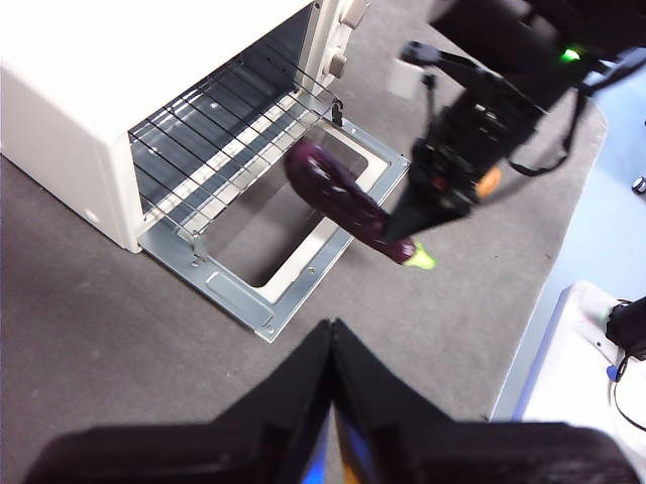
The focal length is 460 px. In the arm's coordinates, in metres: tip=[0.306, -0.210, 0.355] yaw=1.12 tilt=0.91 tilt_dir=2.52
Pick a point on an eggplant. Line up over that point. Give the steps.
Eggplant: at (319, 178)
Where the gripper would land: (253, 468)
Offset right in the image ~ 0.026 m
Offset up in the image ~ 0.200 m
Image right, in the arm's axes = (cos(yaw), sin(yaw)) = (cos(1.12), sin(1.12)) = (0.436, 0.900)
Image up, in the arm's axes = (-sin(yaw), cos(yaw)) = (-0.900, 0.436)
Move = offset right * image right + offset up * image up = 0.026 * (0.436, 0.900) + 0.200 * (-0.900, 0.436) = (-0.169, 0.111) m
New position = tip + move = (0.306, -0.210) + (-0.169, 0.111) = (0.137, -0.099) m
Distance to move = sqrt((-0.169)**2 + 0.111**2) = 0.202 m
Lined up before the move (within 0.02 m)? 0.202 >= 0.02, so no
